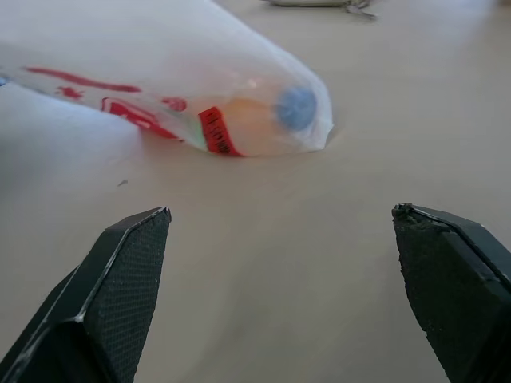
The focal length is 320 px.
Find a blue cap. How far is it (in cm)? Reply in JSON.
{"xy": [297, 108], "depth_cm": 20.7}
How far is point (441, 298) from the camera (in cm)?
7.3
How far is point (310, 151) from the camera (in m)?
0.219
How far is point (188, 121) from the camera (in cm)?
22.3
